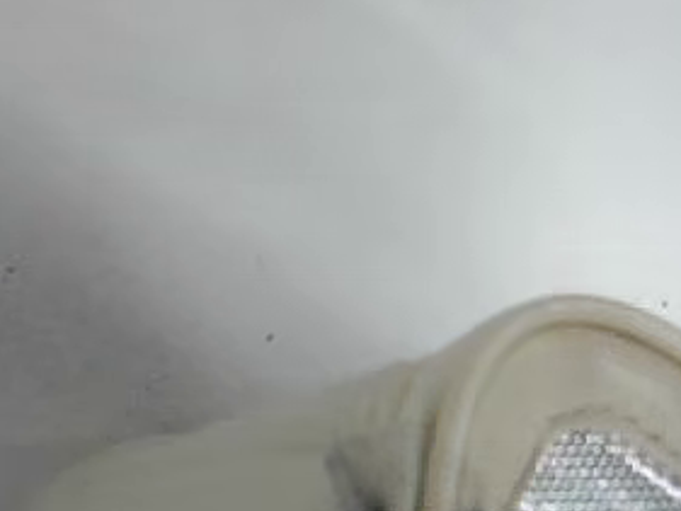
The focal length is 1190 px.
Quick one: depth of the point at column 464, row 245? Use a full sentence.
Answer: The picture puts the point at column 464, row 245 at a depth of 11.6 inches.
Quick one: depth of the point at column 197, row 277? Use a full sentence.
Answer: The picture puts the point at column 197, row 277 at a depth of 10.3 inches.
Quick one: depth of the point at column 81, row 420? Use a full sentence.
Answer: The picture puts the point at column 81, row 420 at a depth of 9.6 inches.
Quick one: depth of the point at column 481, row 257? Use a full sentence.
Answer: The picture puts the point at column 481, row 257 at a depth of 11.6 inches.
Quick one: depth of the point at column 270, row 279? Use a full sentence.
Answer: The picture puts the point at column 270, row 279 at a depth of 10.6 inches.
